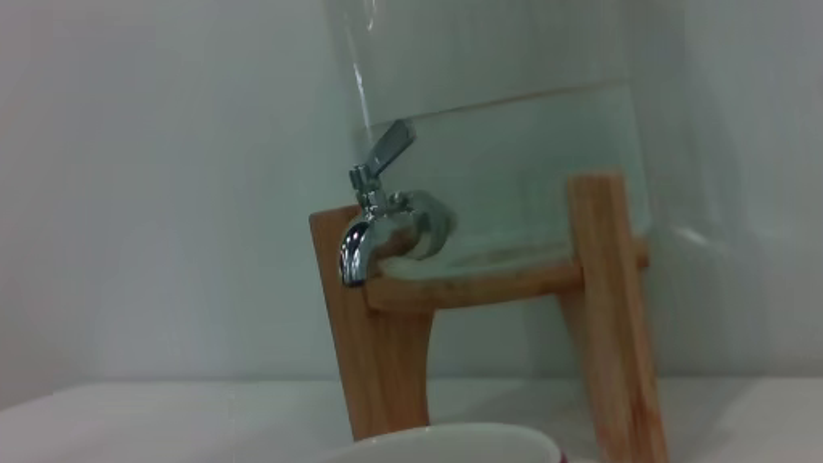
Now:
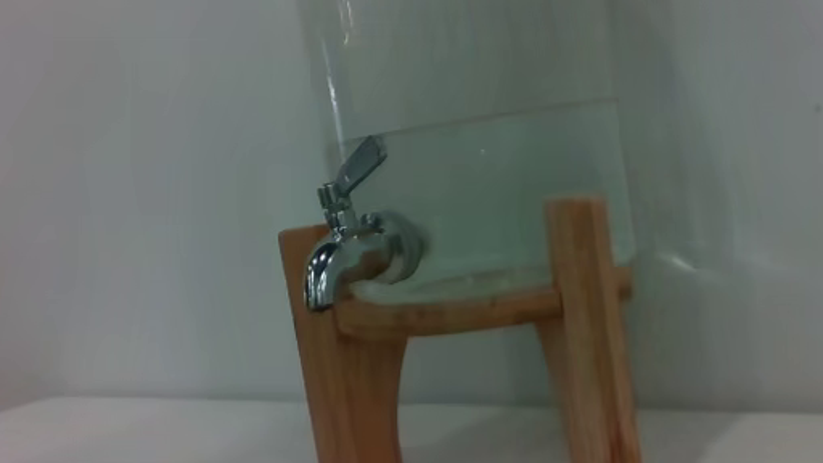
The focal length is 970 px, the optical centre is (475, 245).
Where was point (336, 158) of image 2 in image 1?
[364, 142]
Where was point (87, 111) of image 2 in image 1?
[113, 104]
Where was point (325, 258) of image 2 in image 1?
[358, 236]
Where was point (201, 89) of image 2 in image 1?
[224, 80]
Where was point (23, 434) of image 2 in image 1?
[61, 418]
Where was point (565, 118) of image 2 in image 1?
[581, 97]
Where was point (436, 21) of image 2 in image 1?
[457, 8]
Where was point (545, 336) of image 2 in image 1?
[567, 307]
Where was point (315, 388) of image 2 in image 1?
[348, 362]
